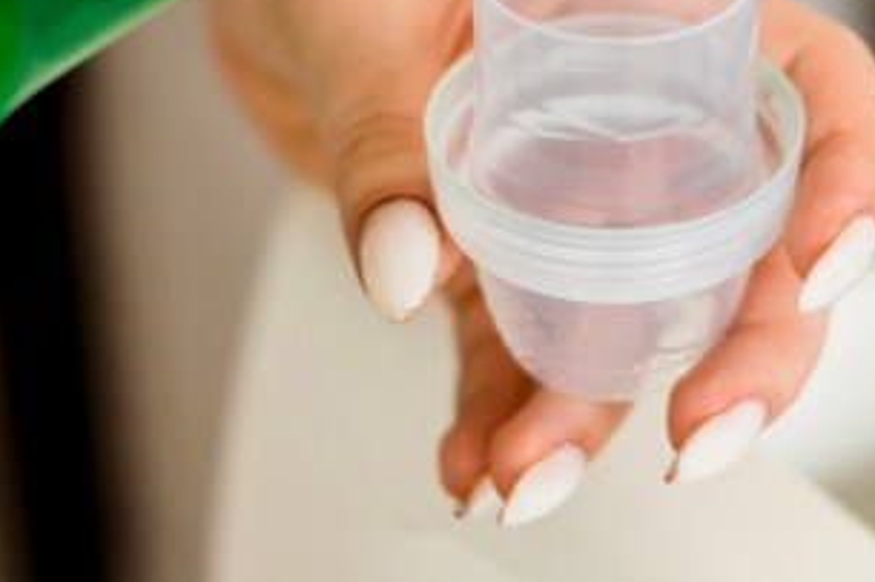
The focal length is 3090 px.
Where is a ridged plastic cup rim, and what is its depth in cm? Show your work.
Position in the image: (612, 245)
Opposite edges: (443, 216), (784, 216)
Apparent size = 784 - 443 = 341 px
True size ~ 5.1 cm
Distance from the camera = focal length * true size / apparent size = 3090 * 5.1 / 341 = 46.2 cm
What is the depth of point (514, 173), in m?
0.48
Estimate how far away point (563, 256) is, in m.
0.46
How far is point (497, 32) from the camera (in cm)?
46.7
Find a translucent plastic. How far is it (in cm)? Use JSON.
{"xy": [615, 133], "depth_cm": 48.1}
